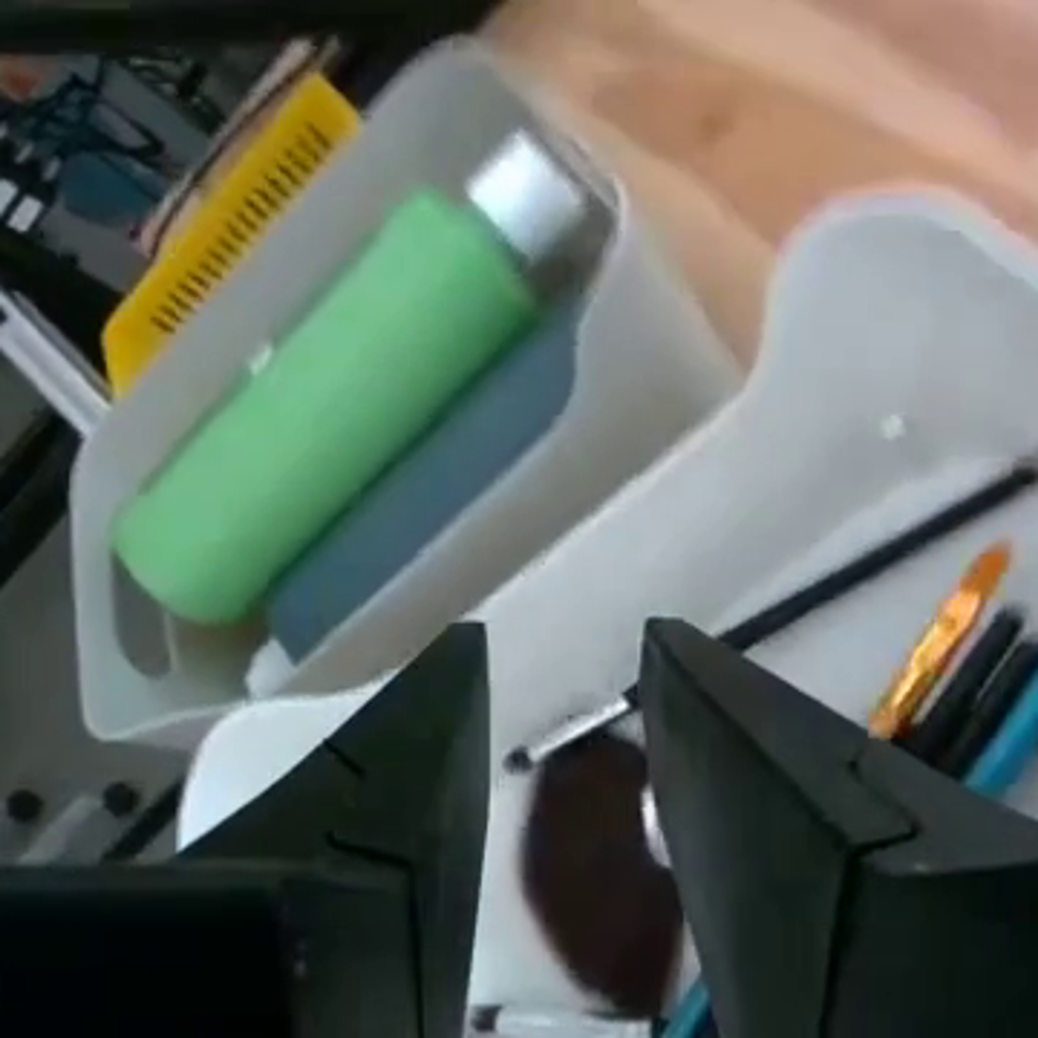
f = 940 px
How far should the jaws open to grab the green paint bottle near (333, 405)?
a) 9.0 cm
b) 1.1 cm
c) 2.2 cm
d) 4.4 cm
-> d
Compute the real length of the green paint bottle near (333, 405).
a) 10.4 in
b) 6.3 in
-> b
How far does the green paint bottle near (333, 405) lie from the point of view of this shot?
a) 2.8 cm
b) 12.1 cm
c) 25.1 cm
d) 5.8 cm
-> c
